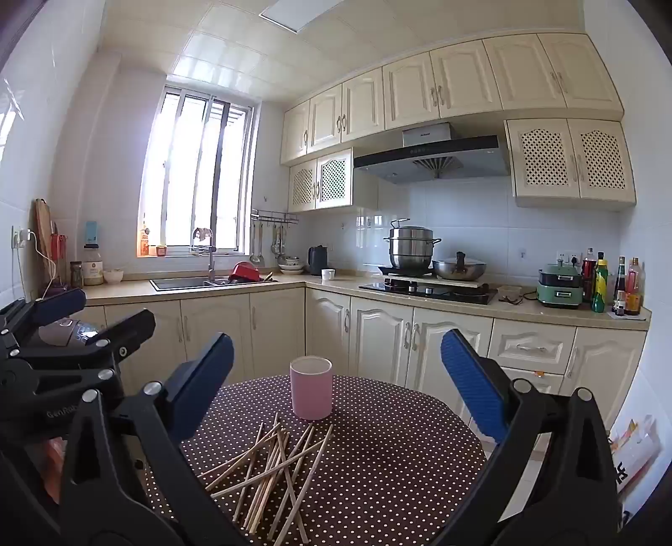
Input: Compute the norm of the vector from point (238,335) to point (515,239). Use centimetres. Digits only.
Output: 198.9
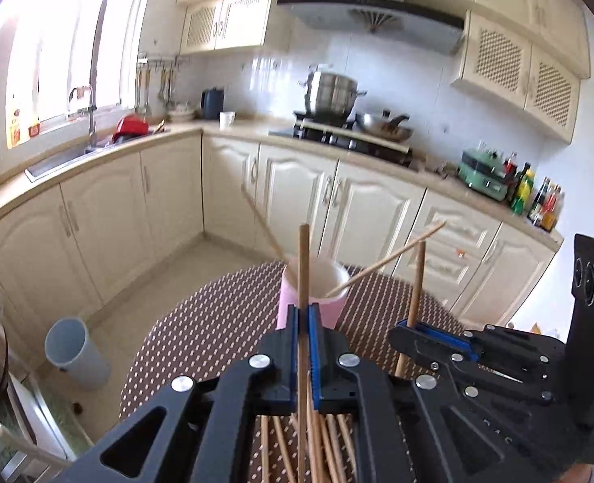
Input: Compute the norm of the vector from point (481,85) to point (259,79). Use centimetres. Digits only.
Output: 157.1
